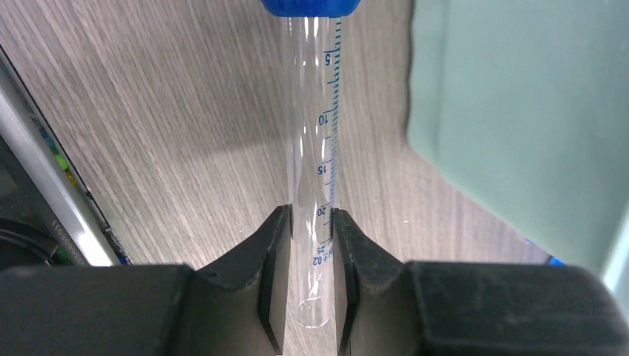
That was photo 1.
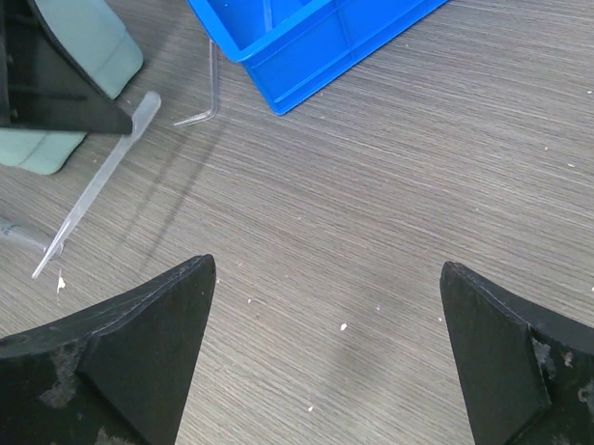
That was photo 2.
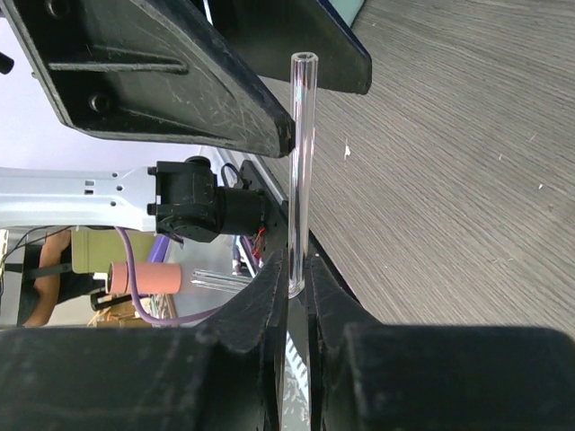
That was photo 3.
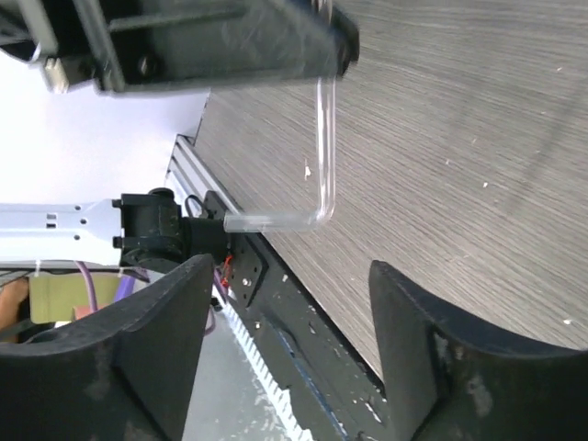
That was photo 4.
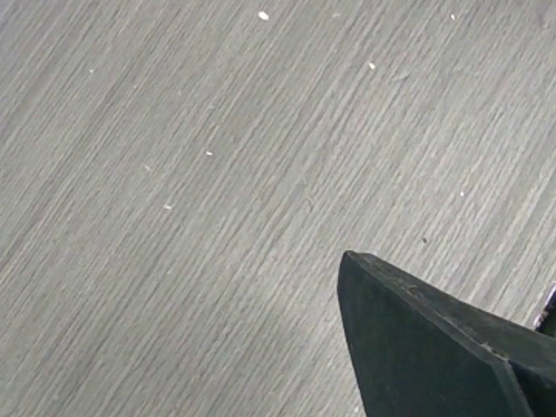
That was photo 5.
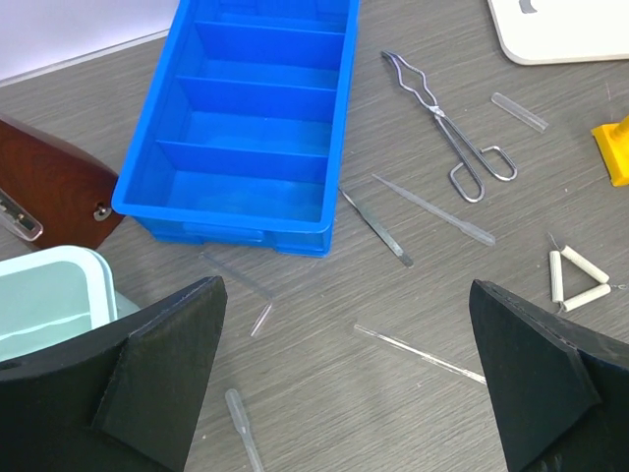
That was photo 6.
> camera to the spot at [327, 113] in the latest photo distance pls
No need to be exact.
Roughly 49 cm.
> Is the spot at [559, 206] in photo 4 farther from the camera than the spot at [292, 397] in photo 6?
No.
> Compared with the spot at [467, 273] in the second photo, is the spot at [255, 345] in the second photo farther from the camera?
Yes.
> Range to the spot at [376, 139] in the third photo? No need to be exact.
Roughly 36 cm.
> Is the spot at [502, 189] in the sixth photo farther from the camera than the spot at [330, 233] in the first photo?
Yes.
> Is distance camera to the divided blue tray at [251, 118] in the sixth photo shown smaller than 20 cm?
No.
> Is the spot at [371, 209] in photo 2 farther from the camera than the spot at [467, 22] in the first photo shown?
Yes.
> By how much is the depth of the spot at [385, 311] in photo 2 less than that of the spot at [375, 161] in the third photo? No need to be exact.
6 cm.
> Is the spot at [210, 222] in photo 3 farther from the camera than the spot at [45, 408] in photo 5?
Yes.
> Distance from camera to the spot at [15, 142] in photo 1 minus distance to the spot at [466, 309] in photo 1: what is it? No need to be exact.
Roughly 11 cm.
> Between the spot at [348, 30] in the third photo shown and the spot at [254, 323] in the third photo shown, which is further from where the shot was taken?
The spot at [348, 30] in the third photo shown.
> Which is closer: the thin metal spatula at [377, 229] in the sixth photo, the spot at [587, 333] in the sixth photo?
The spot at [587, 333] in the sixth photo.
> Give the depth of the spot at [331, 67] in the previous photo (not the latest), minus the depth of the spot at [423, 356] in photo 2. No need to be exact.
7 cm.
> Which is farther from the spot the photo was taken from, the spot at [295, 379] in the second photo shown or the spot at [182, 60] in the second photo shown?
The spot at [182, 60] in the second photo shown.
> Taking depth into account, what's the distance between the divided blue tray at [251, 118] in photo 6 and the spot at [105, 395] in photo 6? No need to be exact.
Roughly 47 cm.
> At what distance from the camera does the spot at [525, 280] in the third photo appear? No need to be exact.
Roughly 24 cm.
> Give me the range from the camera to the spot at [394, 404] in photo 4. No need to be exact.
Roughly 11 cm.
